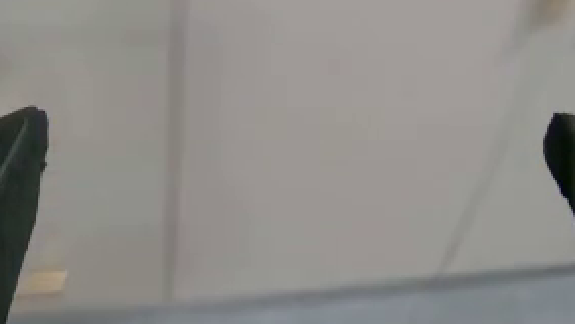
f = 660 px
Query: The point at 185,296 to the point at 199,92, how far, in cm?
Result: Around 38.3 centimetres.
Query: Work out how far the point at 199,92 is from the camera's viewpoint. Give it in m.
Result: Its depth is about 0.679 metres.
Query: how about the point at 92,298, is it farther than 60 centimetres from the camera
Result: Yes.
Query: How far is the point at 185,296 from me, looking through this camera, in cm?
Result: The point at 185,296 sits about 95.1 centimetres away.
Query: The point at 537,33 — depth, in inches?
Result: I'd estimate 29.4 inches.
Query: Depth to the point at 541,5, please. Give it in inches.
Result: 28.2 inches from the camera.
